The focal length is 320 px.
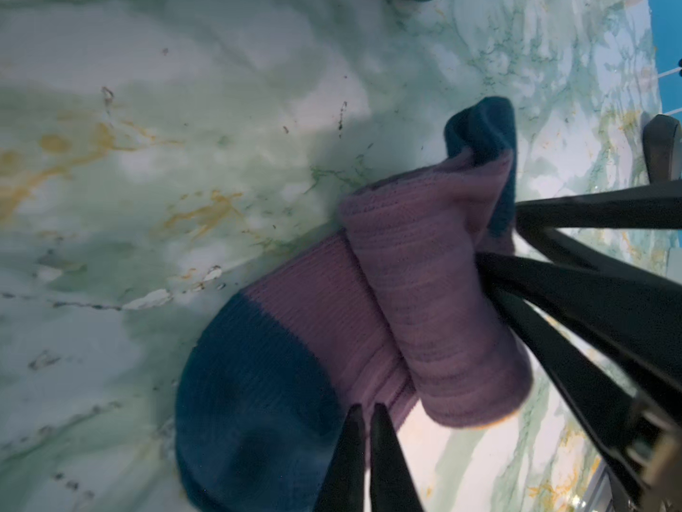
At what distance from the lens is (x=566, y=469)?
22.5 cm

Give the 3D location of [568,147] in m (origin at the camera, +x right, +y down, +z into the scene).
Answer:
(0.183, -0.081, 0.238)

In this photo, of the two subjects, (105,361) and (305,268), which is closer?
(105,361)

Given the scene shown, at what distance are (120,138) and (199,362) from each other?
0.062 m

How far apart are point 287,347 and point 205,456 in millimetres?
34

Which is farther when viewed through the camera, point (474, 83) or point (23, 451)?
point (474, 83)

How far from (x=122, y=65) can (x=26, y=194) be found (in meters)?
0.039

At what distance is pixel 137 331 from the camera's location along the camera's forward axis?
0.093 meters

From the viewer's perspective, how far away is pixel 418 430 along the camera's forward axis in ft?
0.488

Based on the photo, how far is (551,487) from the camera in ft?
0.697

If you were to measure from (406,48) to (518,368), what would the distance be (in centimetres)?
13.7

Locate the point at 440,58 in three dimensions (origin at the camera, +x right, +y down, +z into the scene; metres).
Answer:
(0.053, -0.097, 0.158)

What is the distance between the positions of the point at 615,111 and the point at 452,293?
349 millimetres

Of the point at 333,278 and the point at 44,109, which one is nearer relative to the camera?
the point at 44,109

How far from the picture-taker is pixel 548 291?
0.265ft

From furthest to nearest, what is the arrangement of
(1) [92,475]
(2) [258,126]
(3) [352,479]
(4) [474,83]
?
1. (4) [474,83]
2. (2) [258,126]
3. (1) [92,475]
4. (3) [352,479]

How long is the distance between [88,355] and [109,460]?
0.026 m

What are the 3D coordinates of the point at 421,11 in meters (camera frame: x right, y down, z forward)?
(0.041, -0.115, 0.151)

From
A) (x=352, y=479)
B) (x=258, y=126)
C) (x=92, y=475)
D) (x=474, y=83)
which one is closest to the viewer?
(x=352, y=479)

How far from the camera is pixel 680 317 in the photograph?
0.179ft

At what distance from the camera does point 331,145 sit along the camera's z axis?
124 millimetres

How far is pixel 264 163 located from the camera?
0.111 meters

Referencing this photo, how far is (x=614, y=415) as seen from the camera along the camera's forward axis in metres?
0.088
